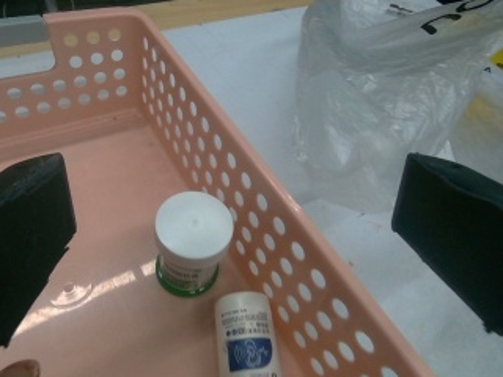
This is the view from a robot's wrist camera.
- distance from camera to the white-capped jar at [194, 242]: 16.6 cm
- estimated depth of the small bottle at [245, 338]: 16.6 cm
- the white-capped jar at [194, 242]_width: 3.4 cm
